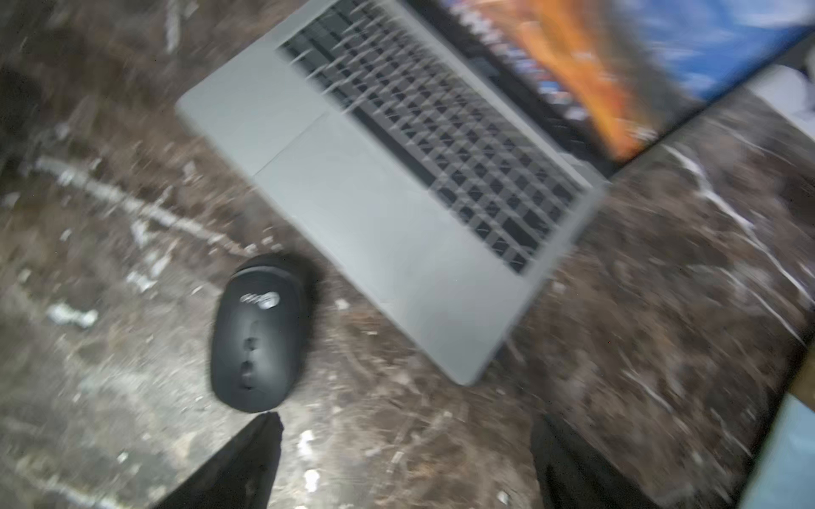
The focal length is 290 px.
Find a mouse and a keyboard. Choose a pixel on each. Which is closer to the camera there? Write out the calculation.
Mouse: pixel (261, 327), depth ≈ 18.8 cm
Keyboard: pixel (465, 152), depth ≈ 25.7 cm
Comparison: 18.8 < 25.7
Closer: mouse
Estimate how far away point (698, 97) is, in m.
0.187
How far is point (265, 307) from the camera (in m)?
0.190
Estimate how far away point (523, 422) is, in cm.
22.0
